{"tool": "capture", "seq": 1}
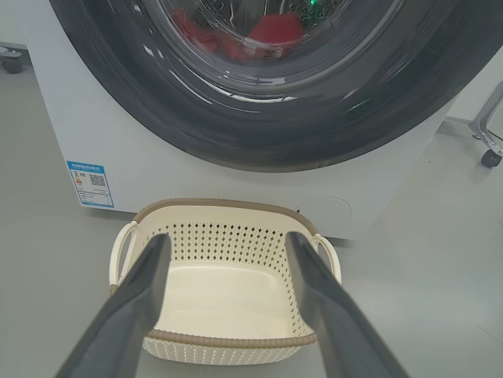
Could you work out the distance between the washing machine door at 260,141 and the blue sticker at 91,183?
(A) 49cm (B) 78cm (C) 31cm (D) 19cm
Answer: C
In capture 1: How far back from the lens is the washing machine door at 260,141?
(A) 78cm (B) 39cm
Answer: B
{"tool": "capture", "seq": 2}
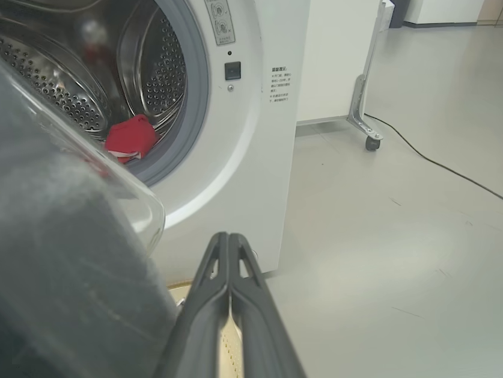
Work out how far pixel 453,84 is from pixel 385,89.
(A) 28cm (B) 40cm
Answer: B
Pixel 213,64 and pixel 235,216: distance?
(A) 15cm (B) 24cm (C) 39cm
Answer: B
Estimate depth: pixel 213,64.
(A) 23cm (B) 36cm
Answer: B
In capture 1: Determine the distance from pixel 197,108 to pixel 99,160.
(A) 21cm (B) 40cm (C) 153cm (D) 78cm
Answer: A
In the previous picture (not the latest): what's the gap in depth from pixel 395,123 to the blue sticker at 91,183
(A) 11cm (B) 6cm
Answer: A
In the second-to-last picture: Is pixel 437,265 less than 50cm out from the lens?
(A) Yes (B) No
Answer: B
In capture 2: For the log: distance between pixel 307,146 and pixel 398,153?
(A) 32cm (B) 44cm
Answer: A
